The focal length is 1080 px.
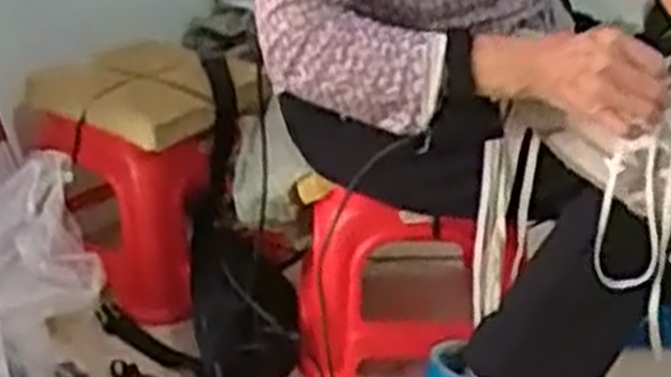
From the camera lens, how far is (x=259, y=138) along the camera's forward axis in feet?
4.70

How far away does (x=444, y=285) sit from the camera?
1670mm

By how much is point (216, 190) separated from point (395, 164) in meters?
0.47

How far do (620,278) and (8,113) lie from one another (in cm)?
85.8

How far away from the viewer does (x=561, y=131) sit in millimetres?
1032

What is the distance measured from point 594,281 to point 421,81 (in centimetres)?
26.2

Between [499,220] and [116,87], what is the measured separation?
0.67 metres

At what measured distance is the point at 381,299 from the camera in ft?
5.50

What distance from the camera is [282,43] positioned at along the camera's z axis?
1.03 meters

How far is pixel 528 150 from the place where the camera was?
105.2cm

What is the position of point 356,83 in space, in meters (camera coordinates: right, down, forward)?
(0.020, -0.100, 1.027)

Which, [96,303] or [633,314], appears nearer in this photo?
[633,314]

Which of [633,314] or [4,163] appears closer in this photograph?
[633,314]

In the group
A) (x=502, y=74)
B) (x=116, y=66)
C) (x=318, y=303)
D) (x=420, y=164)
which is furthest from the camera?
(x=116, y=66)

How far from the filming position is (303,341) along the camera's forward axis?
1343 mm

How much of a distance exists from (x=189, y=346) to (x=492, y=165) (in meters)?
0.57

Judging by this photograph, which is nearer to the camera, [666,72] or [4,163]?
[666,72]

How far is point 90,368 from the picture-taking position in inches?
54.50

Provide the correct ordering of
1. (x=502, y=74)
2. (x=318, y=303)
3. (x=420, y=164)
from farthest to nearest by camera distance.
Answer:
1. (x=318, y=303)
2. (x=420, y=164)
3. (x=502, y=74)

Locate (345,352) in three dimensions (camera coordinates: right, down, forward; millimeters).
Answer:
(12, 198, 1290)

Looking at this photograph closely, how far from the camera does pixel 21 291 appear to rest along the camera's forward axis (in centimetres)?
128.9

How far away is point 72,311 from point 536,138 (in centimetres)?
67.3

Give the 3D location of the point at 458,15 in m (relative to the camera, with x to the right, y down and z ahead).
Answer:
(0.128, -0.178, 1.117)
